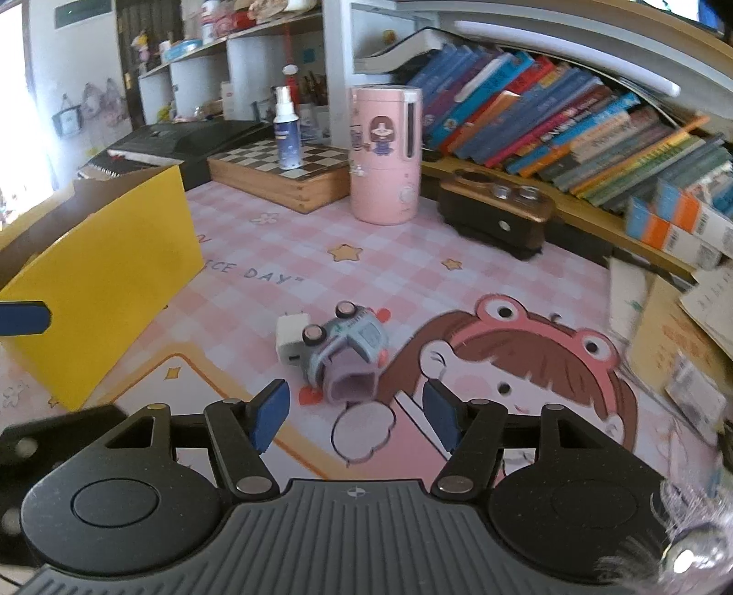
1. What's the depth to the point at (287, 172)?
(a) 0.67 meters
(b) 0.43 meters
b
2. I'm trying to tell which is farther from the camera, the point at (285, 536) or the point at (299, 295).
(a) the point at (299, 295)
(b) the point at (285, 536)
a
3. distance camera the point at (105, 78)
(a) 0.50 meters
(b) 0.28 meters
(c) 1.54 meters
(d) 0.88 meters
c
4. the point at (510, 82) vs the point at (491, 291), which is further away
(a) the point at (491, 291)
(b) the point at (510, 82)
b
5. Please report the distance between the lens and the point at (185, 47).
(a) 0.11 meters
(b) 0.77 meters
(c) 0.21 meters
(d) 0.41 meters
b
